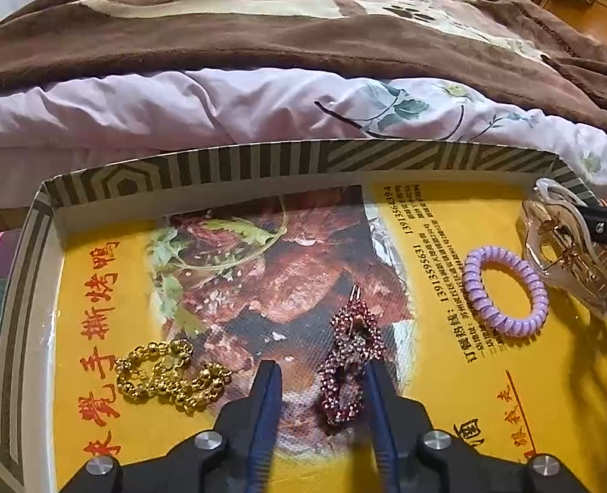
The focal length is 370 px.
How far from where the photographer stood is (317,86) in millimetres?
403

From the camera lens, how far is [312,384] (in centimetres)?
13.2

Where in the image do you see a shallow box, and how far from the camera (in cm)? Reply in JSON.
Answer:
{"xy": [241, 161], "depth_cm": 17.7}

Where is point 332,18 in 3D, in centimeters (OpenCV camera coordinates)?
(4.8, -43.3, 59.6)

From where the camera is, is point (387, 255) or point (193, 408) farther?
point (387, 255)

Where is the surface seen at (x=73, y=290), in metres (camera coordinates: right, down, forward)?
(-0.110, 0.019, 0.149)

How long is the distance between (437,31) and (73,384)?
33.95 inches

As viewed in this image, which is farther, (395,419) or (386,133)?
(386,133)

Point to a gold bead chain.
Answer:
(170, 374)

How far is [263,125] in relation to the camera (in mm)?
394

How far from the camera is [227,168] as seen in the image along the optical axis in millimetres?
178

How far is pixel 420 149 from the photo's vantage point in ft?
0.646

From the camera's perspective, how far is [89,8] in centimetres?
46.5

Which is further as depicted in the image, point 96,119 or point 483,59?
point 483,59

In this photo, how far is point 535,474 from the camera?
5.6 cm

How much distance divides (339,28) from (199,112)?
0.329 meters

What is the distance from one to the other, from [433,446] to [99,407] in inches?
4.77

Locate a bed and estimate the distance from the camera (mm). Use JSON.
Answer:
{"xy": [271, 108], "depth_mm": 389}

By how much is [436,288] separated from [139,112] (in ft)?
1.226

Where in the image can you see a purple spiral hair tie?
(506, 295)

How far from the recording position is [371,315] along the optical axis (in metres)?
0.153
